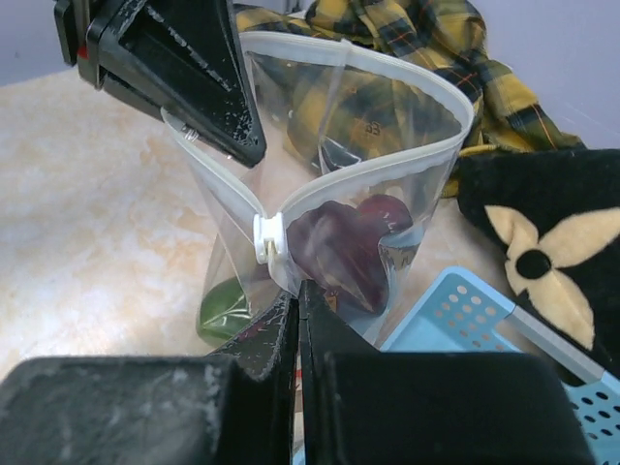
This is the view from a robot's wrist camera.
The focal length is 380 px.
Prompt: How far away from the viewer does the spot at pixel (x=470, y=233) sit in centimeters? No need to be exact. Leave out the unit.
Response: 47

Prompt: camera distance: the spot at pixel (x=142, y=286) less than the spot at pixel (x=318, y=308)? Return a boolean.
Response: False

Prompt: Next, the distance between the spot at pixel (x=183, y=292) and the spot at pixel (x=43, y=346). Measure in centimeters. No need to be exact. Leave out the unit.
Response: 12

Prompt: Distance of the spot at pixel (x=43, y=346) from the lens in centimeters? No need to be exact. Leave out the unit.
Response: 32

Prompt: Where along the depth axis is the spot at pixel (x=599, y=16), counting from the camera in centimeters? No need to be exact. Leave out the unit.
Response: 47

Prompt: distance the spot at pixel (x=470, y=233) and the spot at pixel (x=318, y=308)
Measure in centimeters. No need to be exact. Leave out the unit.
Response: 42

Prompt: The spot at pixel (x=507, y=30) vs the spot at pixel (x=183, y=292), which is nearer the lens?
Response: spot at pixel (x=183, y=292)

